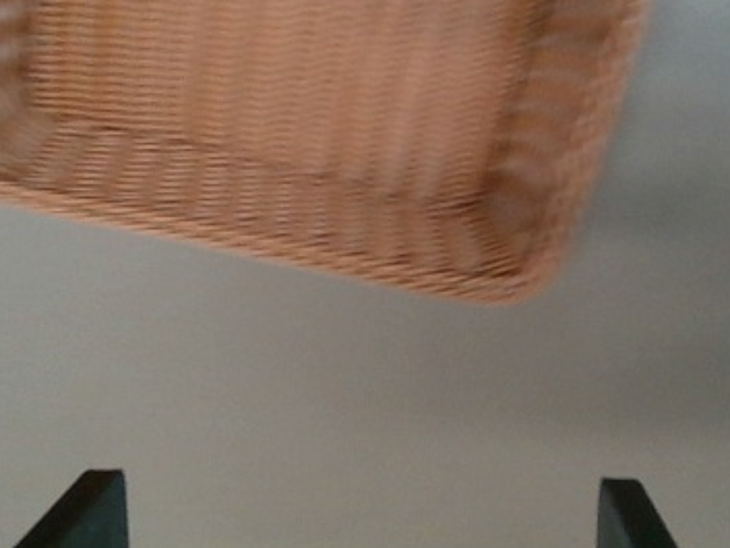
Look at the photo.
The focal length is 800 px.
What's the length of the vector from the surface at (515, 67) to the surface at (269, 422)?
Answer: 28.7 cm
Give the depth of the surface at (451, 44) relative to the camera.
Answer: 45.5 cm
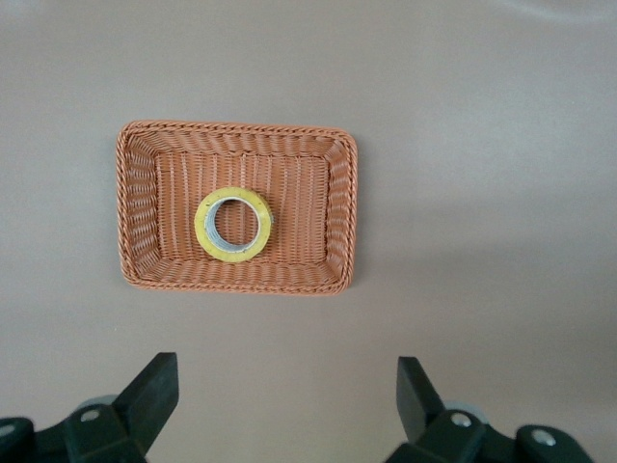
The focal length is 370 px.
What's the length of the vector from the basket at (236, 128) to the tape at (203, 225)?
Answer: 15.0 cm
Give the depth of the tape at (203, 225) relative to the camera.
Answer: 55.9 cm
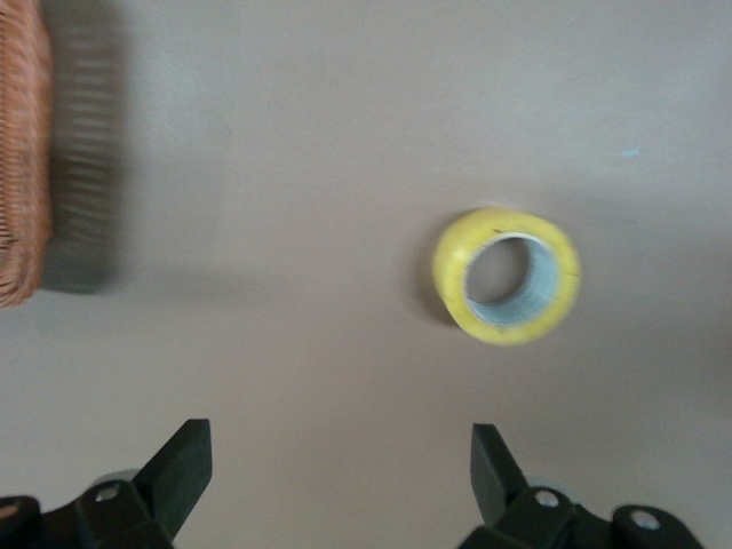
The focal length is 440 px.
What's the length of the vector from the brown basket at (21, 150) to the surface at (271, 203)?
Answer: 17.0 cm
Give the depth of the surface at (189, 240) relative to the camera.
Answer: 37.7 cm
